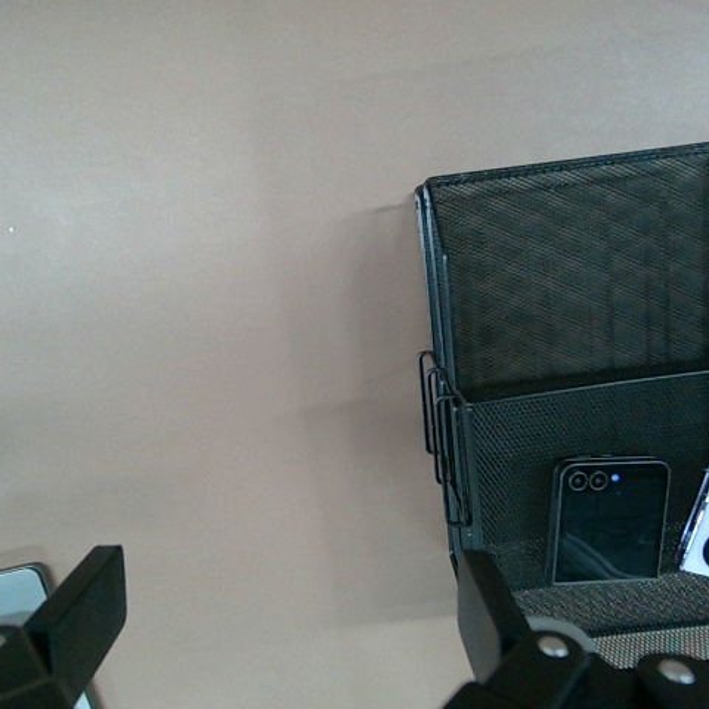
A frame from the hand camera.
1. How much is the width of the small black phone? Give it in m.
0.073 m.
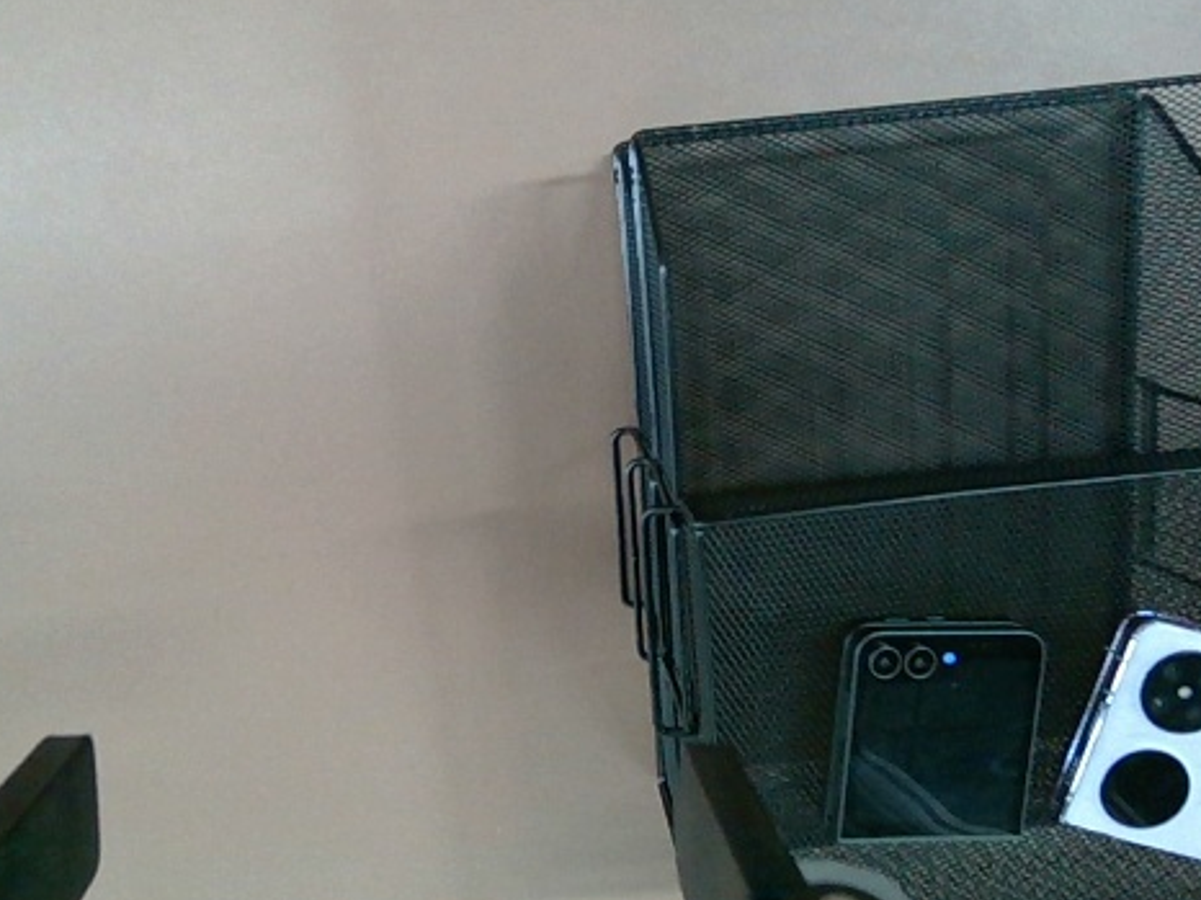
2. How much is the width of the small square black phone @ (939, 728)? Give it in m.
0.076 m.
